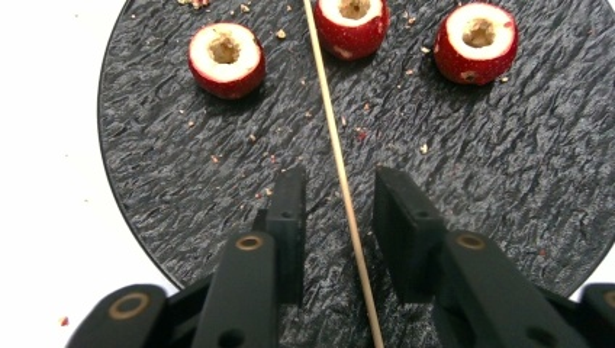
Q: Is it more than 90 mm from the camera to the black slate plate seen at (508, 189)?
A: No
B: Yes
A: B
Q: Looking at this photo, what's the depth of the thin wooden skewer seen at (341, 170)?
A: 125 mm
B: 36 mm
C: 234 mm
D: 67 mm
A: A
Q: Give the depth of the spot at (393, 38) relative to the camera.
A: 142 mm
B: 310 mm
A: A
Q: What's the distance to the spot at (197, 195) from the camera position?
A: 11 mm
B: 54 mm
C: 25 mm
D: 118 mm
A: D
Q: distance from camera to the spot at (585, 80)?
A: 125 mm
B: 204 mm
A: A
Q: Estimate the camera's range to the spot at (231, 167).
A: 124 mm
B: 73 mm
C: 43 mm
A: A
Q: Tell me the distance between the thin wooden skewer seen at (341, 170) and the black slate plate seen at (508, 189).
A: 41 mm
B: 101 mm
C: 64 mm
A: C
